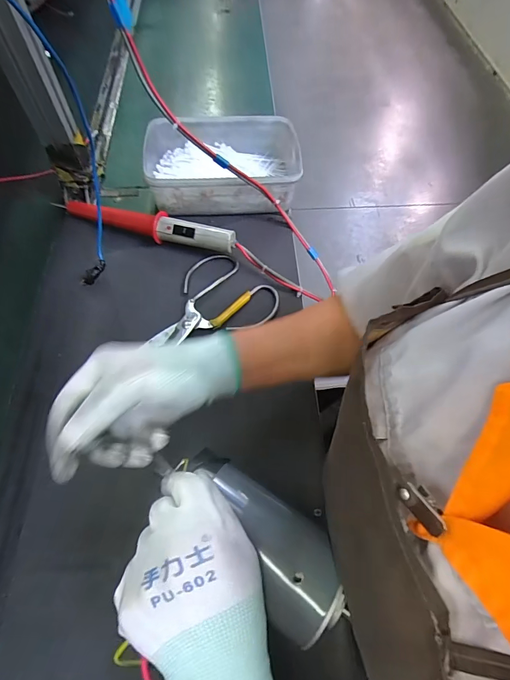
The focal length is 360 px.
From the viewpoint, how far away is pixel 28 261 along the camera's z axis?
50.3 centimetres

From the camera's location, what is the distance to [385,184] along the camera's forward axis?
1840 mm

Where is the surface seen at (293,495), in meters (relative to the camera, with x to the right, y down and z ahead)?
(0.039, 0.159, 0.368)

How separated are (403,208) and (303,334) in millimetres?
1563

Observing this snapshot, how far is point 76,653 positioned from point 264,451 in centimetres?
22.7

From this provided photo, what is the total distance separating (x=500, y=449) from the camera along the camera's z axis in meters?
0.154

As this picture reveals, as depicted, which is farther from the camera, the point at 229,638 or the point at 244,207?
the point at 244,207

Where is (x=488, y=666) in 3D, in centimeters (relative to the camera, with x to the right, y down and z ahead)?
(9.0, 12.6, 13.9)

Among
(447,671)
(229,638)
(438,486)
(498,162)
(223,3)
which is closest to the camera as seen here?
(447,671)

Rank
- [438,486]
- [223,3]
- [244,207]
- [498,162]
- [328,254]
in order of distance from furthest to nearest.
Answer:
[498,162] → [328,254] → [223,3] → [244,207] → [438,486]

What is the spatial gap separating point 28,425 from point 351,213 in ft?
5.130

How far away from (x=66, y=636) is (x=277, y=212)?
0.543 meters

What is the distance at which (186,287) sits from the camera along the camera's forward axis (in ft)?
1.565

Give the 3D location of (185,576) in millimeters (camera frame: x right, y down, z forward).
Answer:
(-41, 138, 211)

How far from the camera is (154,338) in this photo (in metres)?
0.437

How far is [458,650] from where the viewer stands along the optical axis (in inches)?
5.89

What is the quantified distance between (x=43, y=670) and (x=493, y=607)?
350 millimetres

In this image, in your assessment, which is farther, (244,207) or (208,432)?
(244,207)

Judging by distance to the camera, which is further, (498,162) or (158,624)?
(498,162)

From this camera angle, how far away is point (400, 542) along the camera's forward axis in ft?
0.566

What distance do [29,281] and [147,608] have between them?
1.417ft

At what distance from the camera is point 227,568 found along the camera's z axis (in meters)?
0.218

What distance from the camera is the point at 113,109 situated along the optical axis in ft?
2.269
